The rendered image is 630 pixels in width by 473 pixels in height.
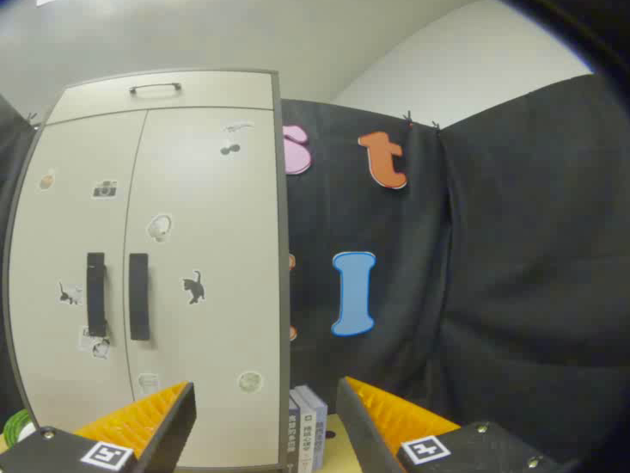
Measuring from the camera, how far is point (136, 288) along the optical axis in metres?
0.334

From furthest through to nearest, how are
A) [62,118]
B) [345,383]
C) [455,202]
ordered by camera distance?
[455,202] → [62,118] → [345,383]

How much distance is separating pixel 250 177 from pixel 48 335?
51.1 cm

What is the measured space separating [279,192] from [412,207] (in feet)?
2.302

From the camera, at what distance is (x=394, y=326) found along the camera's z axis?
917 mm

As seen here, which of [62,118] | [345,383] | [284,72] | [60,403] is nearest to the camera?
[345,383]

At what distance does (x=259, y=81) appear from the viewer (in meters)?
0.506

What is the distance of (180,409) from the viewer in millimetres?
96

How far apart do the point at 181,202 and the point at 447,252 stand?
36.64 inches

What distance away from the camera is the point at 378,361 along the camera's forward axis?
895 mm

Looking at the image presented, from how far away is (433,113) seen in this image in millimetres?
1174

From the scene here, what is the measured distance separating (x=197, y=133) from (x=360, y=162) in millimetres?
687

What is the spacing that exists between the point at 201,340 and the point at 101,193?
14.00 inches

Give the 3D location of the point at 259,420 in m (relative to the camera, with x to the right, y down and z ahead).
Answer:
(-0.084, 0.369, 0.378)

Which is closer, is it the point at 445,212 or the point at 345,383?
the point at 345,383

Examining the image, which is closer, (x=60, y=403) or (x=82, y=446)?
(x=82, y=446)

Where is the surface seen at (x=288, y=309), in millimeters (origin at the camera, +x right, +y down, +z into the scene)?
(-41, 132, 425)

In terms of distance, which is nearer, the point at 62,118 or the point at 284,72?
the point at 62,118

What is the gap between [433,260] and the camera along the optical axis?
97.1 centimetres

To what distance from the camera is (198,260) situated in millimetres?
400

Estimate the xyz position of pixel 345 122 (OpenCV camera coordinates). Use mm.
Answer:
(144, -527, 1036)

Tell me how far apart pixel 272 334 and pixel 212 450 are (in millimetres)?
303

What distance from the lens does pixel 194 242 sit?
1.322 feet
